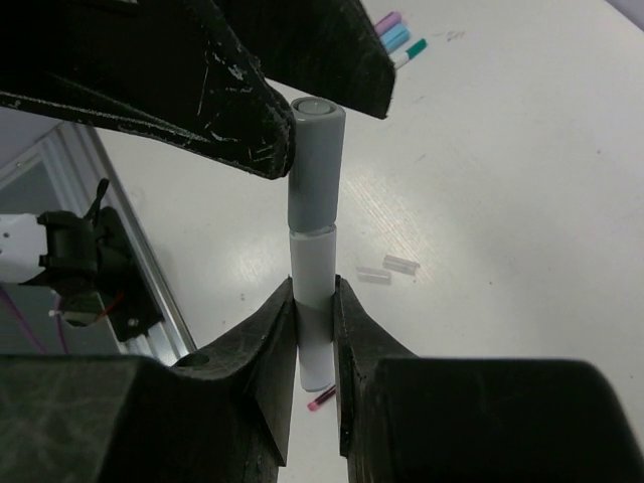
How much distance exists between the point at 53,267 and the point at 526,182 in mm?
548

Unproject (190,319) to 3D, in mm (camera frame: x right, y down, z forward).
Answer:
(-187, 108, 532)

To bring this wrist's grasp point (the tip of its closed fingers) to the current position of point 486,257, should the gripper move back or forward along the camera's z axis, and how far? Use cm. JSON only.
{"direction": "forward", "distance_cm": 32.1}

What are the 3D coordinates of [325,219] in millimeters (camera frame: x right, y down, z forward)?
(-1, -5, 103)

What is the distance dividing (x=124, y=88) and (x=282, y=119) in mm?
35

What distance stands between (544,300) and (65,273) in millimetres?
538

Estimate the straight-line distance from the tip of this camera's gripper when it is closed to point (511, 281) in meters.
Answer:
0.379

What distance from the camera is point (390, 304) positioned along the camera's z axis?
0.480 m

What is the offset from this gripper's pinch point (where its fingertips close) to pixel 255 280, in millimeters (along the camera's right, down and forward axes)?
(-93, 36, 375)

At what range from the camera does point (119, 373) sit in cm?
3.4

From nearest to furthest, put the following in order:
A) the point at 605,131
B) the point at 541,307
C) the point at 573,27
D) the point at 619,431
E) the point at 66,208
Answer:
the point at 619,431, the point at 541,307, the point at 605,131, the point at 573,27, the point at 66,208

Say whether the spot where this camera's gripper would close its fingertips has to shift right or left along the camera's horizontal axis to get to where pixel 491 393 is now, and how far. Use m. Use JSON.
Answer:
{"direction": "right", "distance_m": 0.019}

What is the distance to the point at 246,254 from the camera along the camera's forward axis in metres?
0.536

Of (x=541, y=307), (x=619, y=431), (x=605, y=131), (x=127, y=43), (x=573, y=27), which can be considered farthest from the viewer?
(x=573, y=27)

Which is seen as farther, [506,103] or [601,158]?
[506,103]

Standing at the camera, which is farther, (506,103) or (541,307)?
(506,103)

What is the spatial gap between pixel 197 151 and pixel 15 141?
0.754 meters

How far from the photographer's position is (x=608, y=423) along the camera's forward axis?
1.23 inches

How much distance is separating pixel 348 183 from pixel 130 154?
35.6cm

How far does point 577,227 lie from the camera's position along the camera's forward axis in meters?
0.456

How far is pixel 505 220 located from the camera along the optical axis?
47.5 cm

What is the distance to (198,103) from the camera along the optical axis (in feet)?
0.246

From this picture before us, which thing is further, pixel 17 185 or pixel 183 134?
pixel 17 185

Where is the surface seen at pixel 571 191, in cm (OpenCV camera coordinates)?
(28.9, -5.7, 46.7)

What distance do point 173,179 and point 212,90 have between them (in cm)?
56.3

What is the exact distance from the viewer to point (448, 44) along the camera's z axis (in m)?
0.546

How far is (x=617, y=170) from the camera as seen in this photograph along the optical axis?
1.516 ft
